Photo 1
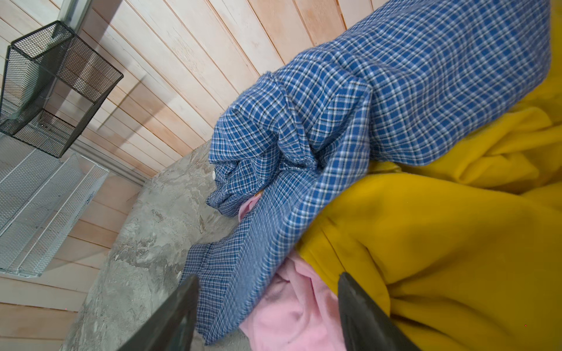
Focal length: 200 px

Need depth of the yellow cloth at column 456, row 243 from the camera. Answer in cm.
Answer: 10.5cm.
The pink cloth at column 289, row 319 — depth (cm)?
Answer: 18.0cm.
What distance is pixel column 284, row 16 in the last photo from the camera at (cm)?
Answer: 38.8cm.
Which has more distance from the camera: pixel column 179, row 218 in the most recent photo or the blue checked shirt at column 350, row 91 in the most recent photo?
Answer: Pixel column 179, row 218 in the most recent photo.
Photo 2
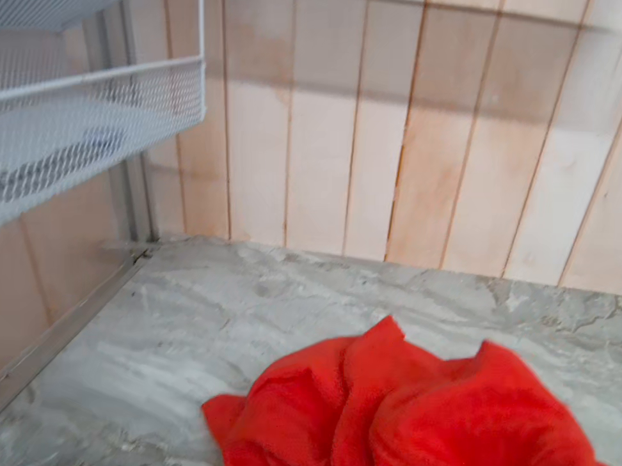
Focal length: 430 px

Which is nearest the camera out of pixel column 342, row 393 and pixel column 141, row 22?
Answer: Pixel column 342, row 393.
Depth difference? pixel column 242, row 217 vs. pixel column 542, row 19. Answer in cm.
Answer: 11.0cm.
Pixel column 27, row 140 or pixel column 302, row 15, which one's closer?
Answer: Pixel column 27, row 140.
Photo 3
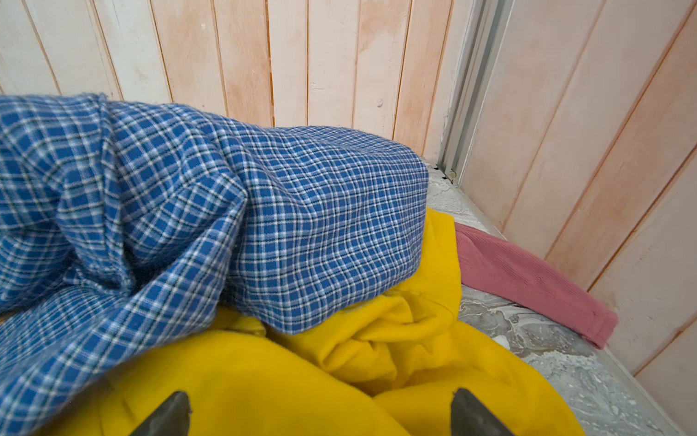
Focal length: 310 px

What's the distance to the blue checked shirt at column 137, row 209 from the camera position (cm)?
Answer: 10.5cm.
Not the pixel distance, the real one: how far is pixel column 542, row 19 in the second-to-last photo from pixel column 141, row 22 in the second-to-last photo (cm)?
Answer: 37.4cm.
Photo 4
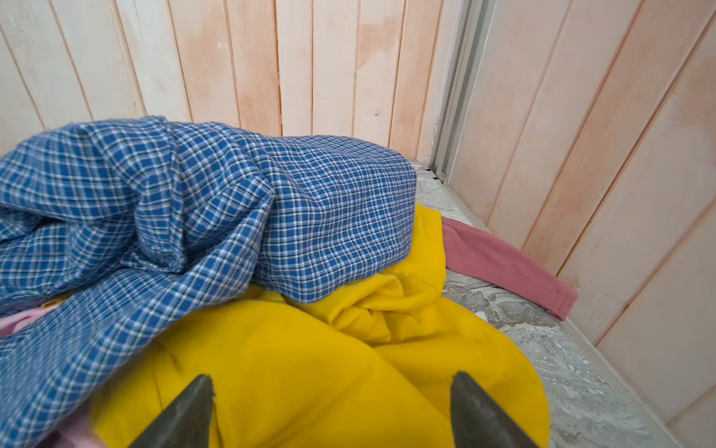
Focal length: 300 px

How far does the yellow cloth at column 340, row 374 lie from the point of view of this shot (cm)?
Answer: 14.5cm.
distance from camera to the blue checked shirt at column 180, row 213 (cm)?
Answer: 13.1cm.
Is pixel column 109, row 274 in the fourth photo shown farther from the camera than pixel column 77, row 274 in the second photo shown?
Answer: No.
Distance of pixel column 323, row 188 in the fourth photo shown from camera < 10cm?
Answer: No.
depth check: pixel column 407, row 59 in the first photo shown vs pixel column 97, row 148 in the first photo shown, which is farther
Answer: Pixel column 97, row 148 in the first photo shown.
